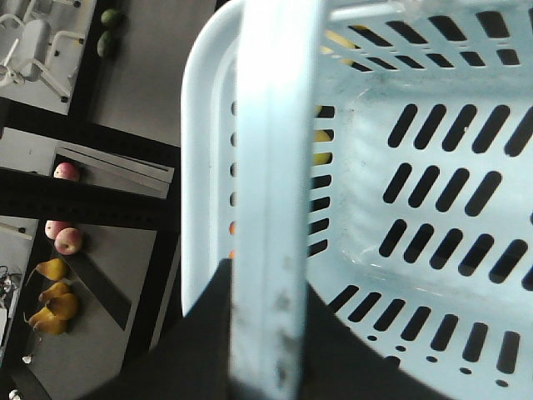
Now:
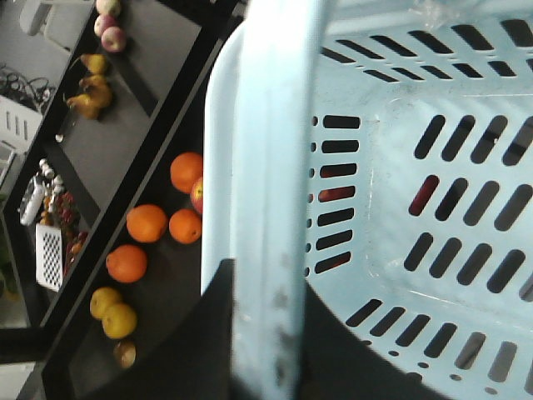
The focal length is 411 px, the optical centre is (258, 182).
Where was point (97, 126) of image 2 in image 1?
[66, 339]
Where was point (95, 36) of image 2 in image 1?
[47, 239]
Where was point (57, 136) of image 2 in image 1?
[25, 358]
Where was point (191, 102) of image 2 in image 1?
[167, 311]
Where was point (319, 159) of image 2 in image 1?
out of view
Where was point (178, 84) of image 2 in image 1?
[148, 289]
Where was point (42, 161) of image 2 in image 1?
[12, 390]
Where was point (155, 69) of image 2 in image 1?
[118, 267]
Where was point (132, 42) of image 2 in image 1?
[87, 239]
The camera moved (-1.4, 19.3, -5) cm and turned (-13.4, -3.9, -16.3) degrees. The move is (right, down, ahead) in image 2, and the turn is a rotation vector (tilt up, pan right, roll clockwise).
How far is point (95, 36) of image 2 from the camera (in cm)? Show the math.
In image 1: (47, 239)
Lens distortion: small
Corrected for the turn = (47, 239) rotated by (13.4, 3.9, 16.3) degrees = (85, 87)
Shift in y = 87 − 36 = 51 px
Pixels from centre = 87 − 182 = -95 px
Depth = (focal length × move down − pixels from centre × move ahead) / shift = (411 × 19.3 − (-95) × (-5)) / 51 = (7932.3 − 475) / 51 = 7457.3 / 51 = 146.2 cm
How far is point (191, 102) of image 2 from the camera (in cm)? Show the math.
In image 1: (167, 311)
Lens distortion: small
Corrected for the turn = (167, 311) rotated by (13.4, 3.9, 16.3) degrees = (181, 186)
Shift in y = 186 − 102 = 84 px
Pixels from centre = 186 − 182 = 4 px
Depth = (focal length × move down − pixels from centre × move ahead) / shift = (411 × 19.3 − 4 × (-5)) / 84 = (7932.3 − (-20)) / 84 = 7952.3 / 84 = 94.7 cm
